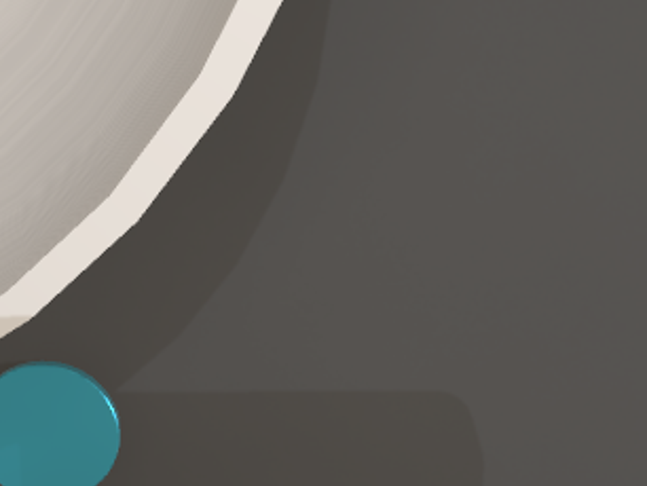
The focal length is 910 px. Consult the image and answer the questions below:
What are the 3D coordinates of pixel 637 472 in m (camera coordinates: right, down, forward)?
(0.045, 0.033, 0.136)

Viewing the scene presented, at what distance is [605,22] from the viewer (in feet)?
0.400

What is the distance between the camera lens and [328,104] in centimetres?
12.0

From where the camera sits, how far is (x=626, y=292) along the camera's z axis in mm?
130

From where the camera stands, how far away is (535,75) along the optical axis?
0.122 metres

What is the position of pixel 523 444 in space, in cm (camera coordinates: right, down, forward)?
(2.8, 2.9, 13.4)

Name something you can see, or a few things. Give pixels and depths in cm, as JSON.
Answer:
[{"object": "coin", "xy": [47, 432], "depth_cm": 12.4}]

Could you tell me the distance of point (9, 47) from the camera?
0.339 ft

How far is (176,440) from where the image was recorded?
0.421 feet

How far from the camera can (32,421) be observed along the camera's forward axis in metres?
0.124

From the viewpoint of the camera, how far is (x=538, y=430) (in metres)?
0.133
